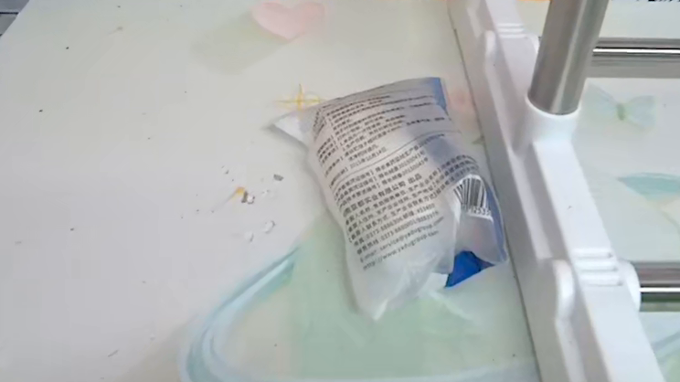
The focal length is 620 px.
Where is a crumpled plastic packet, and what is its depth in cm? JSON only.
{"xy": [400, 185], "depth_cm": 27.5}
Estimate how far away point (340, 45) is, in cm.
41.8
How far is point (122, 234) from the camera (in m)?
0.298
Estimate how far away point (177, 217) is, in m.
0.306
